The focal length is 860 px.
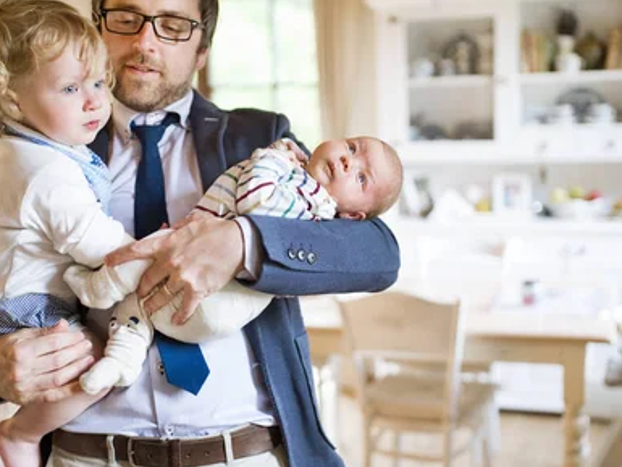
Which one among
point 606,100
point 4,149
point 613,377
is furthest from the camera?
point 606,100

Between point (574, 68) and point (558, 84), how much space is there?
0.38 ft

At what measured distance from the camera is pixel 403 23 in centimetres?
447

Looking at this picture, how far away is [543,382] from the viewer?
425 centimetres

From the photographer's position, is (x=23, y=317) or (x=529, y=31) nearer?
(x=23, y=317)

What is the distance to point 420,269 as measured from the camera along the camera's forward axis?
391 cm

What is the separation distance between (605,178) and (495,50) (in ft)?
2.94

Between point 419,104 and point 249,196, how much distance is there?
3451 millimetres

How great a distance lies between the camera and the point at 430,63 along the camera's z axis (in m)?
4.50

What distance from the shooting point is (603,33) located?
4251 mm

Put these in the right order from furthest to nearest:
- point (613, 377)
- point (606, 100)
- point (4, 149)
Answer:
point (606, 100) → point (613, 377) → point (4, 149)

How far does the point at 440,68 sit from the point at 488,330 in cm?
204

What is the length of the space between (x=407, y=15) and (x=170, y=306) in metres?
3.52

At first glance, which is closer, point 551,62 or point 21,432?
point 21,432

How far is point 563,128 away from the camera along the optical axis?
14.0 feet

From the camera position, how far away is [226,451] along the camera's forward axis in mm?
1292

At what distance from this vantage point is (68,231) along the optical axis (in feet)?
3.97

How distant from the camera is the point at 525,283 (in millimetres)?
3347

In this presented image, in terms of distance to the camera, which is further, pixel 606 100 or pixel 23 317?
pixel 606 100

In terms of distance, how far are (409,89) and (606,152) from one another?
3.45 ft

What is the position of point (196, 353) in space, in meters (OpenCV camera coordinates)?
(-0.17, 0.18, 1.27)

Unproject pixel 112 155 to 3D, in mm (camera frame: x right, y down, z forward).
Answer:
(-335, -131, 1441)

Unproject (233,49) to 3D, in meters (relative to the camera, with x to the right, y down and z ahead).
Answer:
(-0.46, -1.10, 5.11)
